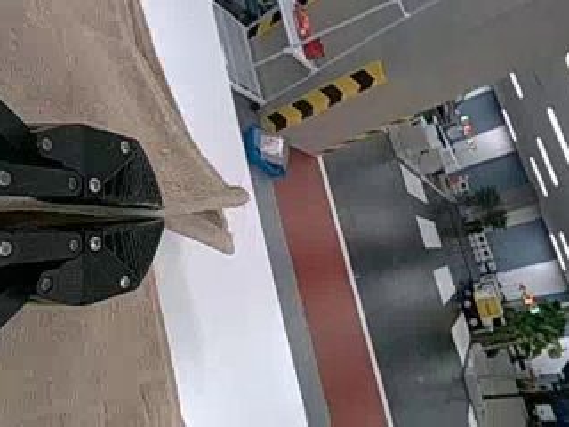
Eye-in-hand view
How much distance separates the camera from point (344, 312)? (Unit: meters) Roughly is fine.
2.70 m
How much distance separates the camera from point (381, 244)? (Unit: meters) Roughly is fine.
4.10 m
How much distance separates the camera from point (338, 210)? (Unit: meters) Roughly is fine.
3.25 m
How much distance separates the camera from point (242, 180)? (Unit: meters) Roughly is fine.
0.50 m
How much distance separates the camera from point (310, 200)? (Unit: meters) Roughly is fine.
2.80 m
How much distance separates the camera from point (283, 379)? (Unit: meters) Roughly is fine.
0.44 m
